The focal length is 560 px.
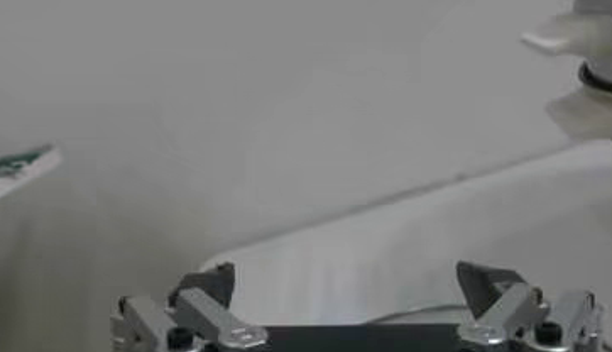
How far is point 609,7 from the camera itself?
0.34m

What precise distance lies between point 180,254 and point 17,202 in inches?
9.34

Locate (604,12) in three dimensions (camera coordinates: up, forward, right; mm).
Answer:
(103, 341, 190)

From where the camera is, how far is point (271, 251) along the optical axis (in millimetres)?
696

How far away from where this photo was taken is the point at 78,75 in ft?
2.34

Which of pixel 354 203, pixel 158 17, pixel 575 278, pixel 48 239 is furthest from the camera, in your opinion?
pixel 48 239

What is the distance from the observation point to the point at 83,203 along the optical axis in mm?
770

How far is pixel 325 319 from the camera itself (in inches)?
20.08

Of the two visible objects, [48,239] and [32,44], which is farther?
[48,239]

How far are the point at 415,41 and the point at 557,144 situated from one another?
22.1 cm

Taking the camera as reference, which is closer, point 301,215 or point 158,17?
point 158,17

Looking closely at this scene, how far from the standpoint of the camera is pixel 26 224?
2.585 ft

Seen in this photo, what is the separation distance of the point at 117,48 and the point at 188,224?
0.25 m

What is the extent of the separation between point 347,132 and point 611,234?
0.33m

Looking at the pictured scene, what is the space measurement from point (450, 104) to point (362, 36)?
0.14m

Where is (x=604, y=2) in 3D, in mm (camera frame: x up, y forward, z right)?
(109, 339, 189)

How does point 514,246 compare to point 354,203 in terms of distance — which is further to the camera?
point 354,203

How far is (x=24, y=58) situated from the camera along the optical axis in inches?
28.06

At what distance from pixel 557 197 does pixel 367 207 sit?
238mm

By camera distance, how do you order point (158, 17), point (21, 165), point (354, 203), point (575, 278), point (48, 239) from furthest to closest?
point (48, 239) > point (354, 203) > point (158, 17) > point (21, 165) > point (575, 278)

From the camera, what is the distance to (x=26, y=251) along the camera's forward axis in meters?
0.80

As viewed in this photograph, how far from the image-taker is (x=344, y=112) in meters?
0.69

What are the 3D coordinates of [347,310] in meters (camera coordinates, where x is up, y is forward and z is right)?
(-0.121, 0.509, 0.038)
